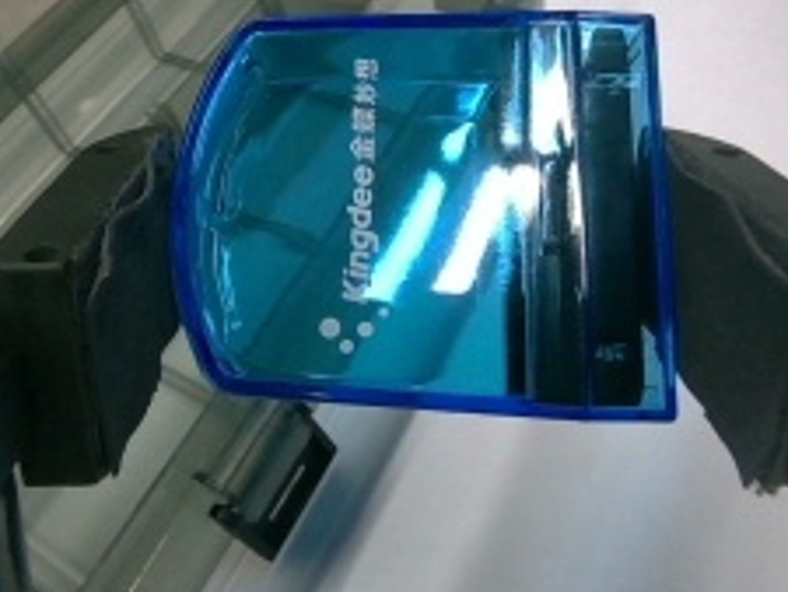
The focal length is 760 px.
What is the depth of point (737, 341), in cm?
8.2
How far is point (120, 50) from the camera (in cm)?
25.4
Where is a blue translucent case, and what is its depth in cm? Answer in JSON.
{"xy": [422, 246], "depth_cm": 9.5}
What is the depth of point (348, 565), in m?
0.155
